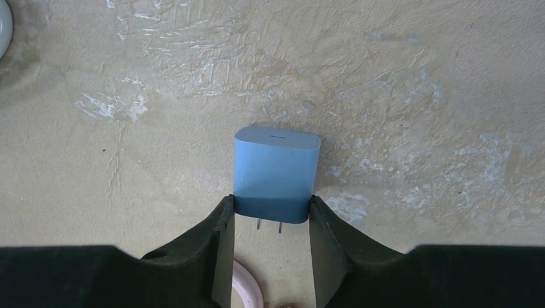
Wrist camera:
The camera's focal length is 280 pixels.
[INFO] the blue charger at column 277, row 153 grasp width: 3.9 cm
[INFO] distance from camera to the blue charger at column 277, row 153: 12.9 cm
